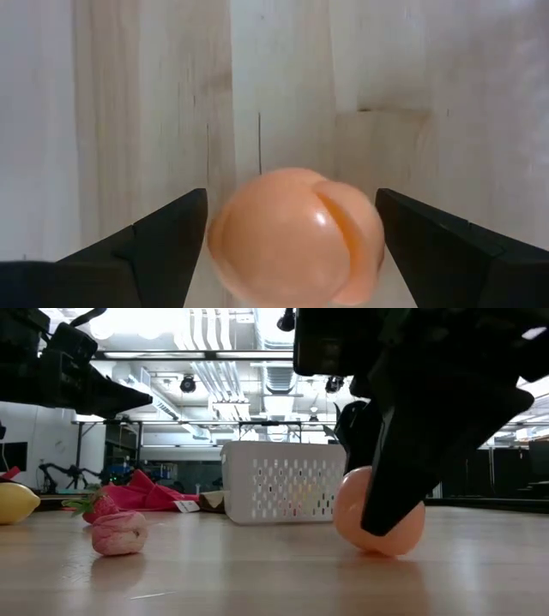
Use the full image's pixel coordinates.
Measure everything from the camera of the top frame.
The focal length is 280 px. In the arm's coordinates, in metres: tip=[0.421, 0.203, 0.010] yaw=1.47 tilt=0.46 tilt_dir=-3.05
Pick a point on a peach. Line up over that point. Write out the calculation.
Peach: pixel (295, 238)
Spot straight below the gripper: (301, 200)
Offset right in the picture ~ -0.002 m
Offset up in the picture ~ -0.009 m
Picture right, in the arm's axes = (cos(yaw), sin(yaw)) = (cos(1.47), sin(1.47)) = (0.101, 0.995)
Picture up, in the arm's axes = (-sin(yaw), cos(yaw)) = (-0.995, 0.101)
Move = offset right * picture right + offset up * picture up = -0.002 * (0.101, 0.995) + (-0.009) * (-0.995, 0.101) = (0.009, -0.003) m
New position = tip + move = (0.421, 0.203) + (0.009, -0.003) = (0.430, 0.200) m
Length of the move = sqrt(0.009**2 + (-0.003)**2) = 0.009 m
Lined up to begin with (within 0.02 m)? 0.009 < 0.02, so yes
